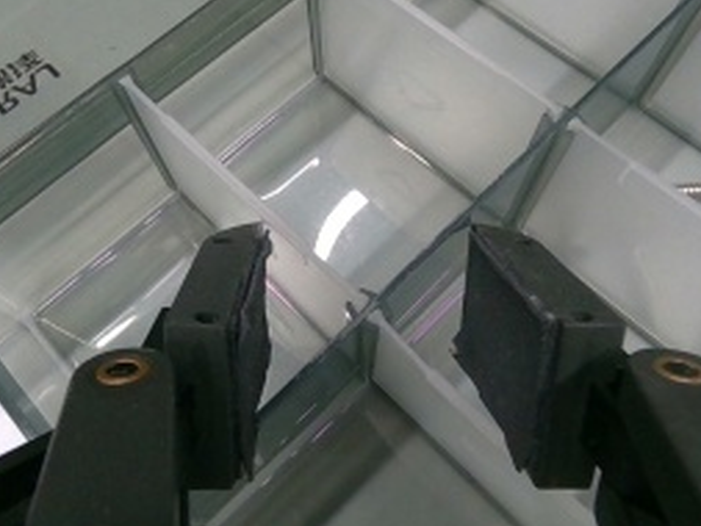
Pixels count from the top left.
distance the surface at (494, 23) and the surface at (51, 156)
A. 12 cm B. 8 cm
A. 12 cm
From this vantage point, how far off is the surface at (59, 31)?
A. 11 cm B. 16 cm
B. 16 cm
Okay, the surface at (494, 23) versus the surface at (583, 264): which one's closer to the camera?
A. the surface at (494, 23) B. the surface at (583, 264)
B. the surface at (583, 264)
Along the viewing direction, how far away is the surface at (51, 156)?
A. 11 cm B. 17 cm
A. 11 cm
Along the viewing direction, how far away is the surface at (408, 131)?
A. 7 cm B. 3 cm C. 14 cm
C. 14 cm
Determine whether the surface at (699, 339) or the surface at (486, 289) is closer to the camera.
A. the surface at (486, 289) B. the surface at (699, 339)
A. the surface at (486, 289)
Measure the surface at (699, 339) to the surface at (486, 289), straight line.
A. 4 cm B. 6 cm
B. 6 cm
